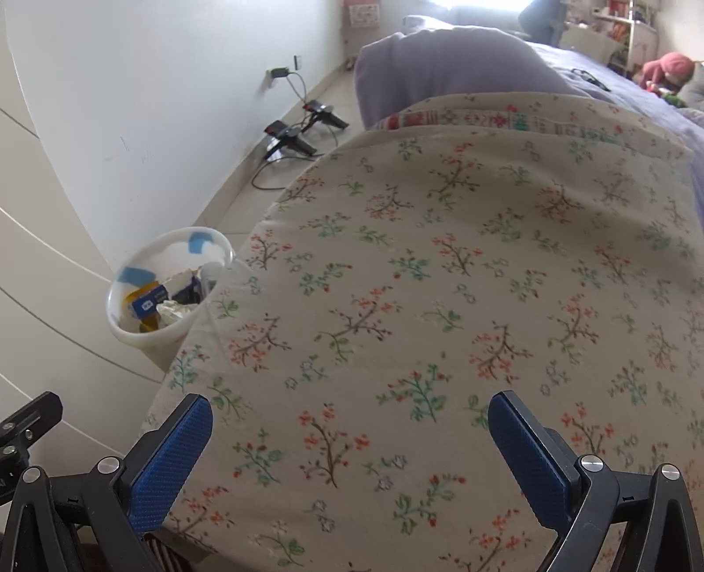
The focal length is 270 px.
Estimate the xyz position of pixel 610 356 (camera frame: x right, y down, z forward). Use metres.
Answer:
(0.242, 0.056, 0.217)

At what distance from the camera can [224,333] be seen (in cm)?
26.2

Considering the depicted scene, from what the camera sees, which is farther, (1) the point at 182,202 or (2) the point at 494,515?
(1) the point at 182,202

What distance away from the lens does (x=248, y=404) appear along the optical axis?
22.1cm

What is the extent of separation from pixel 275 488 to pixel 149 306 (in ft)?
0.86

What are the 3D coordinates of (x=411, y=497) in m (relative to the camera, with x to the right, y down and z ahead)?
(0.038, 0.132, 0.173)

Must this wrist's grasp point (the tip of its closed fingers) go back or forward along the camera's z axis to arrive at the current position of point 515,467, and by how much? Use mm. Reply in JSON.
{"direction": "back", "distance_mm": 49}

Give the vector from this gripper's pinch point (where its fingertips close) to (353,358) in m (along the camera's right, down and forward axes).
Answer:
(-0.001, 0.012, 0.114)

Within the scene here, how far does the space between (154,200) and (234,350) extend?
0.59m

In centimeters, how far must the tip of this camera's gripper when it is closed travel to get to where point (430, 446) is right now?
10.7

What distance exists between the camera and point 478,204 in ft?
1.08

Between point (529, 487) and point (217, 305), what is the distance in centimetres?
28.5

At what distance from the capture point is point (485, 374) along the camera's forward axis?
22.5cm

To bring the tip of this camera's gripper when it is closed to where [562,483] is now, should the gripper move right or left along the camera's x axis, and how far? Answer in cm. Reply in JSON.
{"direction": "right", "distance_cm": 5.2}

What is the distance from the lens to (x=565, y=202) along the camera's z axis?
0.27 meters

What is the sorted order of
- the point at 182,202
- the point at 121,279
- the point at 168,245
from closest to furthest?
the point at 121,279, the point at 168,245, the point at 182,202

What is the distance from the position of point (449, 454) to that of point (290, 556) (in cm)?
13.0

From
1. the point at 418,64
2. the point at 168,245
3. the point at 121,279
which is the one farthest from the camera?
the point at 168,245

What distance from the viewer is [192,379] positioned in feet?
0.76

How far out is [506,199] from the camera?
0.31 m

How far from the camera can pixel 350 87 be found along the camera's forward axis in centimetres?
197.9

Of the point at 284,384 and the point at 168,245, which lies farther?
the point at 168,245

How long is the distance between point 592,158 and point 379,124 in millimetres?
258

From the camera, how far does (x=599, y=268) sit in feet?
0.92

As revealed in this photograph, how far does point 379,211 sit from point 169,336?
273 mm

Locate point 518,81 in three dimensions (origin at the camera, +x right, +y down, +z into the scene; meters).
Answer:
(0.185, -0.241, 0.255)
